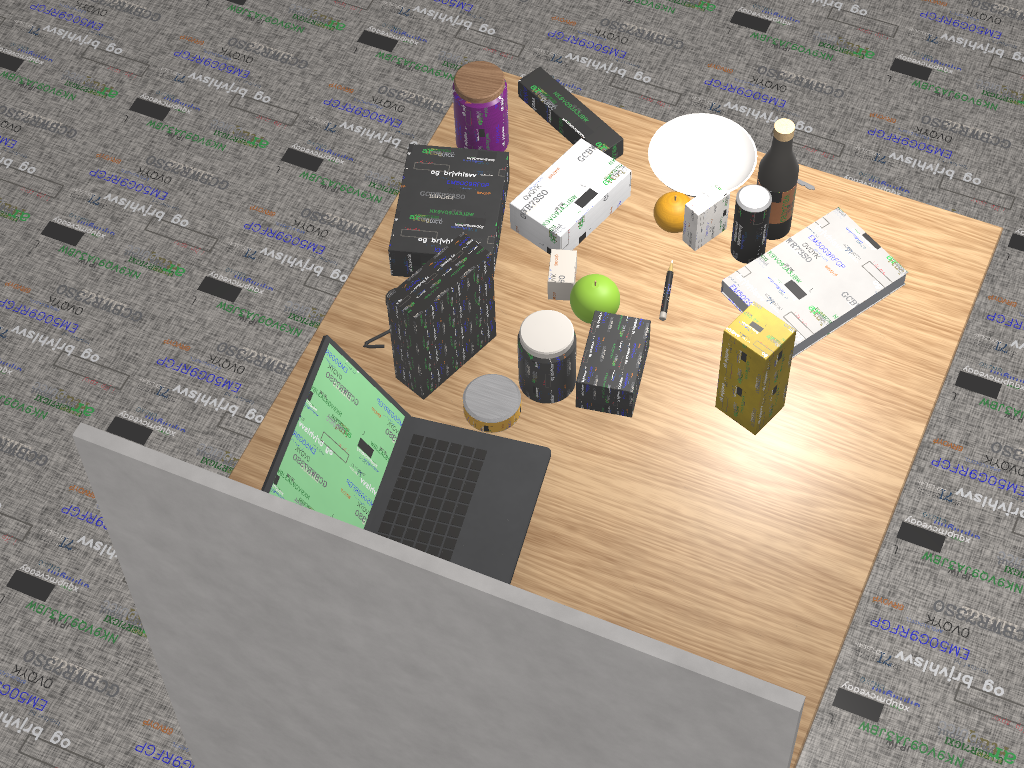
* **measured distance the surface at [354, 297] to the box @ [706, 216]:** 0.55 meters
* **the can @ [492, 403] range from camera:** 2.98 meters
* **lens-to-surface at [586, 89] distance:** 4.39 meters
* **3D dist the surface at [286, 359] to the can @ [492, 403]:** 1.12 meters
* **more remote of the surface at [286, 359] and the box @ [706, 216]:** The surface at [286, 359]
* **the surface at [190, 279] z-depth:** 4.13 meters
